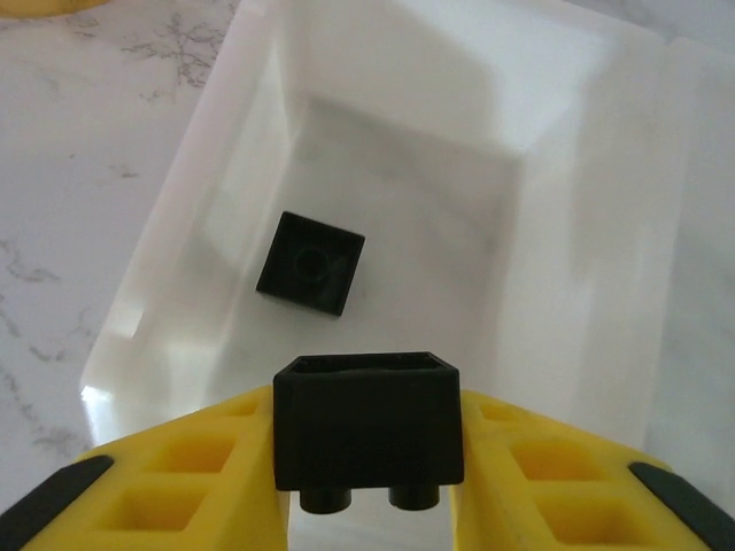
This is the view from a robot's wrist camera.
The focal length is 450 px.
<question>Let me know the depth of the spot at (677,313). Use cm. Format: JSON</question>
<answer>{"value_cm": 20.1}</answer>
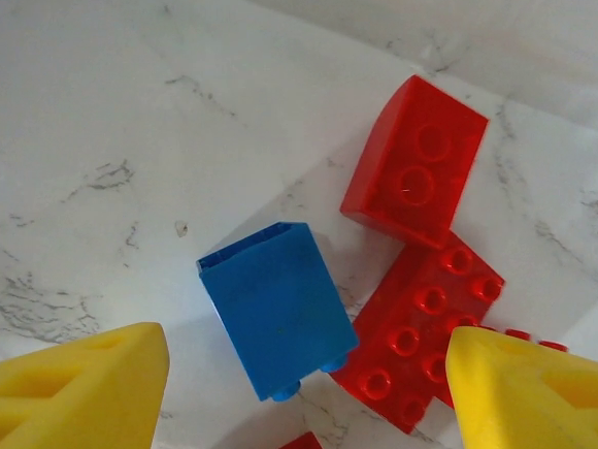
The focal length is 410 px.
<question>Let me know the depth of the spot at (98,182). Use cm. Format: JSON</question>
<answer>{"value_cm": 12.4}</answer>
